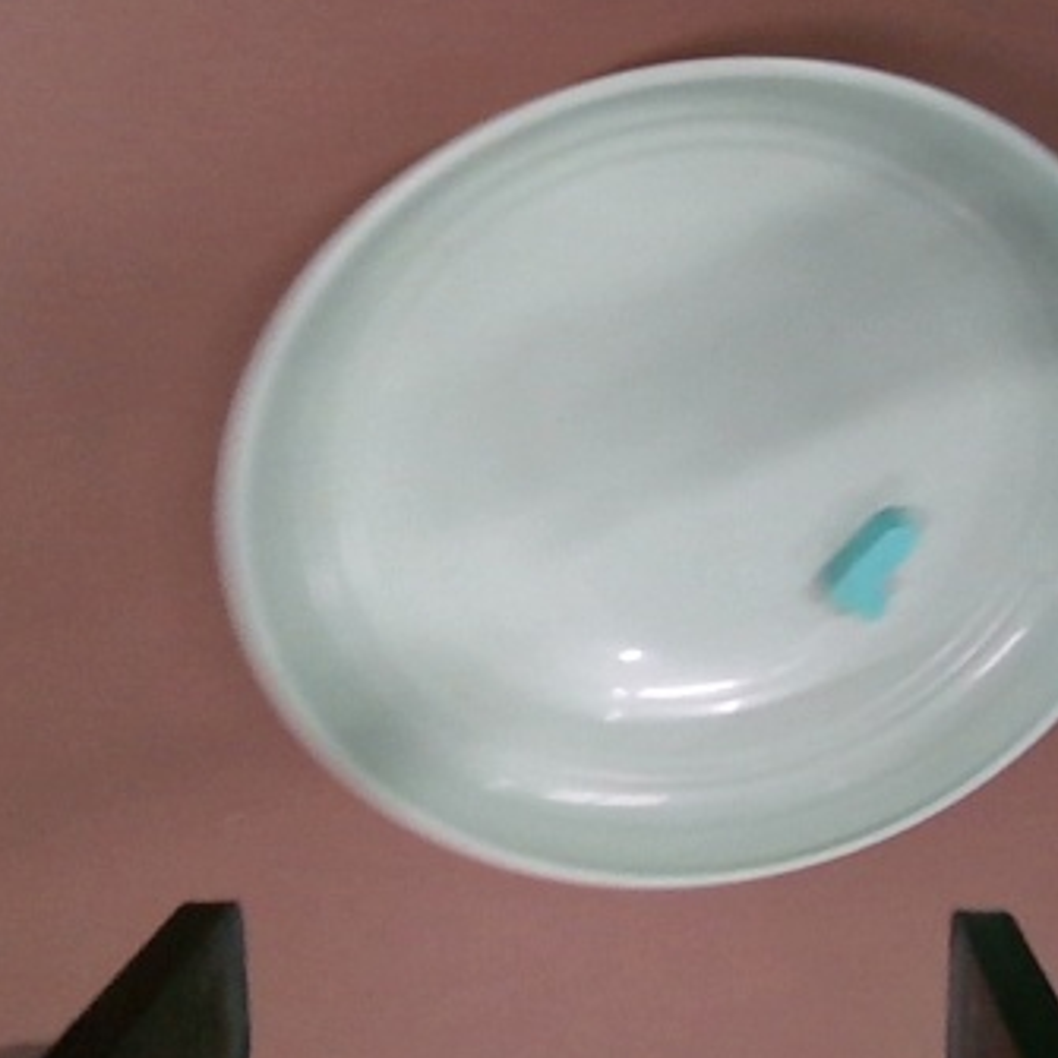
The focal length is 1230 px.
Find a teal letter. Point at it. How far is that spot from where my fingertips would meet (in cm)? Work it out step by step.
Where the fingertips would meet: pixel (609, 939), depth ≈ 16.4 cm
Teal letter: pixel (870, 563), depth ≈ 28.1 cm
Ahead = object depth - fingertip depth = 28.1 - 16.4 = 11.7 cm
Right of the fingertips ≈ 5.2 cm
Down from the fingertips ≈ -4.4 cm
Distance = √(ahead² + right² + down²) = √(11.7² + 5.2² + (-4.4)²) = 13.5 cm
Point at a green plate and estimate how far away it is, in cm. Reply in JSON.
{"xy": [589, 364], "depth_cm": 25.2}
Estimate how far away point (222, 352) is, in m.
0.245
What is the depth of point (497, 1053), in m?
0.372
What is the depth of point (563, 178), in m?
0.229
